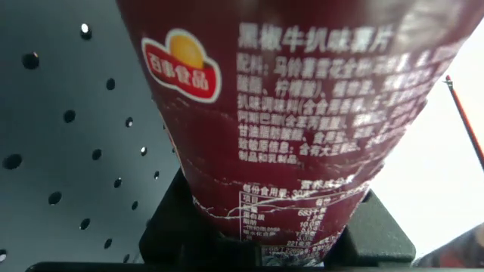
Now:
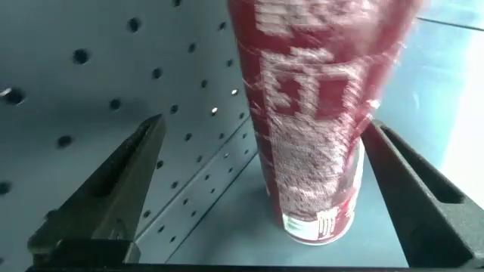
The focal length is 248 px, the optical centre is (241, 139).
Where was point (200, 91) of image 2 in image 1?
[115, 192]
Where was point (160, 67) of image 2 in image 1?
[58, 192]
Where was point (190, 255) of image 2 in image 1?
out of view
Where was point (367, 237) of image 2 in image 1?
out of view
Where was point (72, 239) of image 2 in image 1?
on the gripper
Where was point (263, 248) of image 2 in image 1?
out of view
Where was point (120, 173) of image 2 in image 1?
on the gripper
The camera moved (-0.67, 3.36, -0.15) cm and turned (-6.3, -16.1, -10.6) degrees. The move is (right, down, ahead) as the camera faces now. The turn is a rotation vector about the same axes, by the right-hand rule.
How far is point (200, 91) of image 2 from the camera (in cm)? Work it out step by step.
In image 1: (115, 192)
Lens distortion: small
Corrected for the turn = (115, 192) rotated by (6.3, 16.1, 10.6) degrees = (190, 145)
Parallax in y = 145 - 91 = 54 px
Pixels from centre = 145 - 139 = 6 px
Depth = (focal length × move down - pixels from centre × move ahead) / parallax = (248 × 3.36 - 6 × (-0.15)) / 54 = (833.28 - (-0.9)) / 54 = 834.18 / 54 = 15.4 cm
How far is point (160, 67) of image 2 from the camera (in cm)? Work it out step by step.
In image 1: (58, 192)
Lens distortion: small
Corrected for the turn = (58, 192) rotated by (6.3, 16.1, 10.6) degrees = (147, 135)
Parallax in y = 135 - 67 = 68 px
Pixels from centre = 135 - 139 = -4 px
Depth = (focal length × move down - pixels from centre × move ahead) / parallax = (248 × 3.36 - (-4) × (-0.15)) / 68 = (833.28 - 0.6) / 68 = 832.68 / 68 = 12.2 cm
